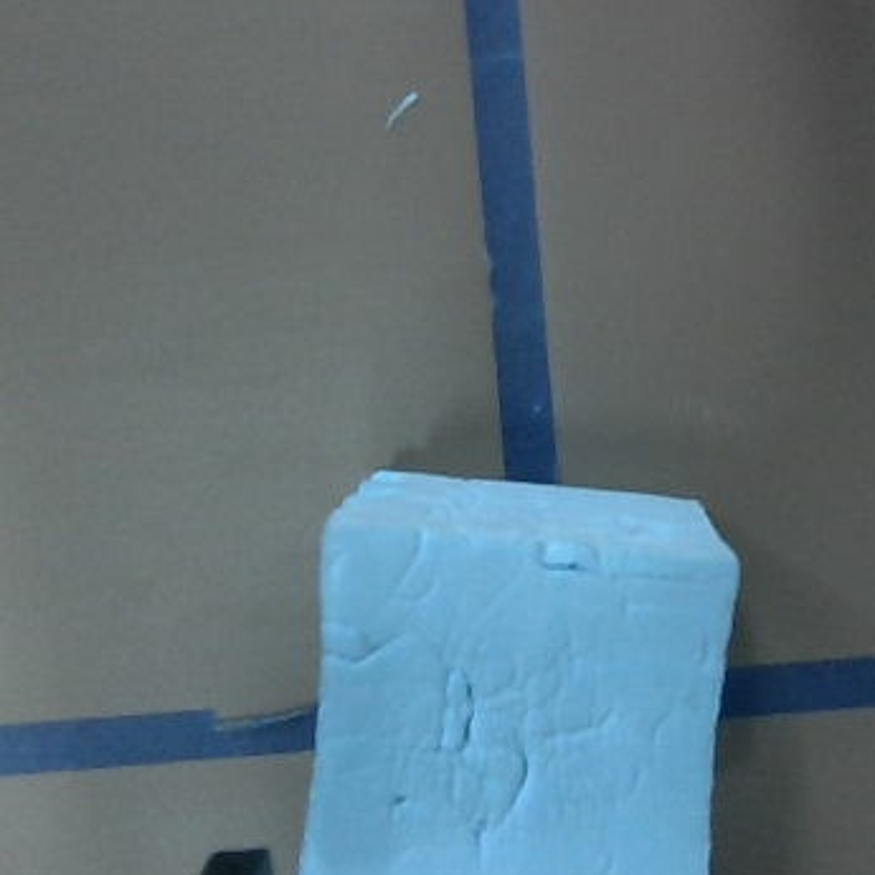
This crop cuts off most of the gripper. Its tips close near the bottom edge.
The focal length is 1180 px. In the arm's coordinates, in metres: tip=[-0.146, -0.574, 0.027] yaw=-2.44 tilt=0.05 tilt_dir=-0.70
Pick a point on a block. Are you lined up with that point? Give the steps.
Block: pixel (516, 711)
Going straight down, the gripper lands at: (625, 870)
Error right in the image ≈ -0.014 m
Error up in the image ≈ 0.024 m
Image right, in the arm's axes = (cos(yaw), sin(yaw)) = (cos(-2.44), sin(-2.44)) = (-0.764, -0.645)
Image up, in the arm's axes = (-sin(yaw), cos(yaw)) = (0.645, -0.764)
Move = error right × image right + error up × image up = -0.014 × (-0.764, -0.645) + 0.024 × (0.645, -0.764) = (0.026, -0.009) m
Goal = tip + move = (-0.146, -0.574) + (0.026, -0.009) = (-0.120, -0.583) m
Length of the move = √(0.026² + (-0.009)²) = 0.028 m
Lined up (within 0.02 m)? 0.028 ≥ 0.02, so no
